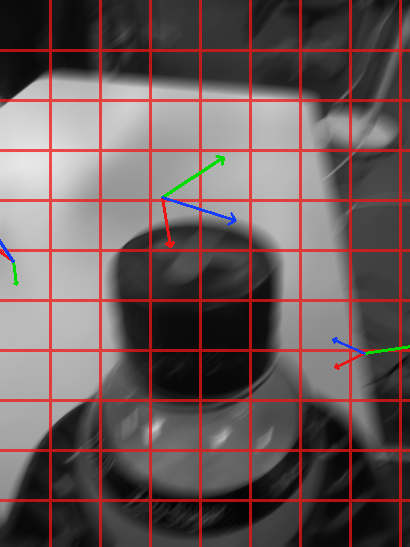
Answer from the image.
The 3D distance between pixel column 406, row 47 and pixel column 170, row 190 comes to 443 centimeters.
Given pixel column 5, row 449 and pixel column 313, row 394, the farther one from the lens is pixel column 313, row 394.
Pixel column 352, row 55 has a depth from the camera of 335 centimeters.
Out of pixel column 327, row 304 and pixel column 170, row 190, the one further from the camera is pixel column 170, row 190.
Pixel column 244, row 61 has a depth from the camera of 327 centimeters.
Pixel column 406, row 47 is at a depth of 371 centimeters.
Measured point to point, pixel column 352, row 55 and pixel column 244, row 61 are 103 centimeters apart.
